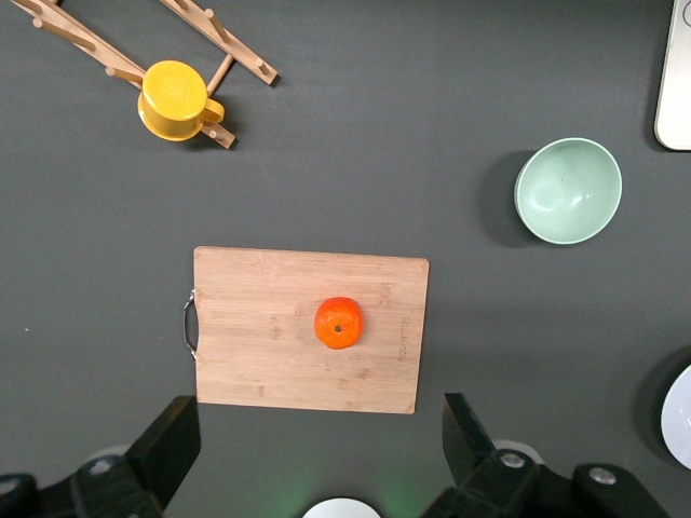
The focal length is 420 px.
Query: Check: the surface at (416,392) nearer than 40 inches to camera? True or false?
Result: True
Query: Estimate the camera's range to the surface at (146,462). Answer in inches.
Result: 4.5 inches
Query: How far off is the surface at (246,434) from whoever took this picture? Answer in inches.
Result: 25.8 inches
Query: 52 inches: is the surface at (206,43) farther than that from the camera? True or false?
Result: False
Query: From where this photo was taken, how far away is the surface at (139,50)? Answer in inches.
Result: 21.5 inches
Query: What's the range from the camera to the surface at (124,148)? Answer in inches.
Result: 22.5 inches
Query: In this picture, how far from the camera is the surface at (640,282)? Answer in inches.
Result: 24.0 inches
